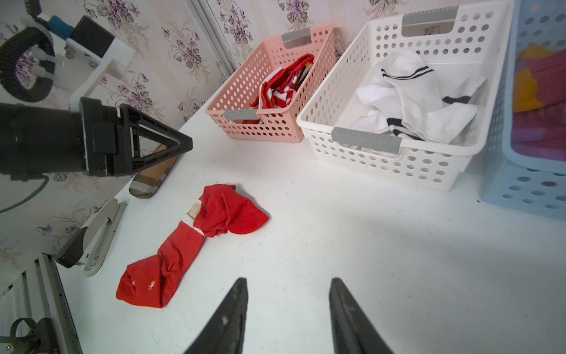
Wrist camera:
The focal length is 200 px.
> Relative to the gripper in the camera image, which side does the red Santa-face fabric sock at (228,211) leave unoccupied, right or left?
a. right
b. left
a. right
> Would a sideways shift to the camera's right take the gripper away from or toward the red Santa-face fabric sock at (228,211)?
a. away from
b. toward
a. away from
